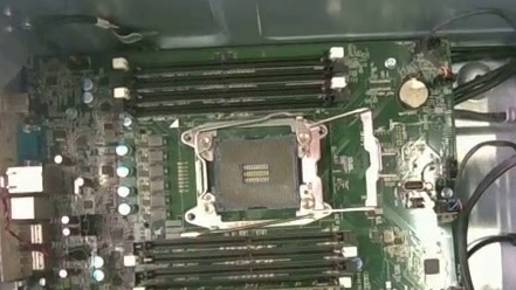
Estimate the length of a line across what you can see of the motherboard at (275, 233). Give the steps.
Physical size ~ 28.6 cm
Edge pixels: (42, 251), (451, 220)
Size in pixels = sqrt((451 - 42)**2 + (251 - 220)**2) = 410 px
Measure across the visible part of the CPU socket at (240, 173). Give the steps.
Physical size ~ 8.4 cm
Edge pixels: (196, 175), (316, 170)
Size in pixels = sqrt((316 - 196)**2 + (175 - 170)**2) = 120 px
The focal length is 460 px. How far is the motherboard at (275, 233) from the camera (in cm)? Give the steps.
Depth = focal length * physical size / size in pixels = 460 * 28.6 / 410 = 32.1 cm
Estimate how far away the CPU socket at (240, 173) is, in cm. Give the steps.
Depth = focal length * physical size / size in pixels = 460 * 8.4 / 120 = 32.2 cm
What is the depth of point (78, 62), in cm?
32.4
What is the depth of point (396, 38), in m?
0.324
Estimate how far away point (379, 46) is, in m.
0.327
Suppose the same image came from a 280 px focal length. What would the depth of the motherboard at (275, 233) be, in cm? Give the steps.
Depth = focal length * physical size / size in pixels = 280 * 28.6 / 410 = 19.5 cm
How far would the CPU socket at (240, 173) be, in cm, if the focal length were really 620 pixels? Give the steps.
Depth = focal length * physical size / size in pixels = 620 * 8.4 / 120 = 43.4 cm
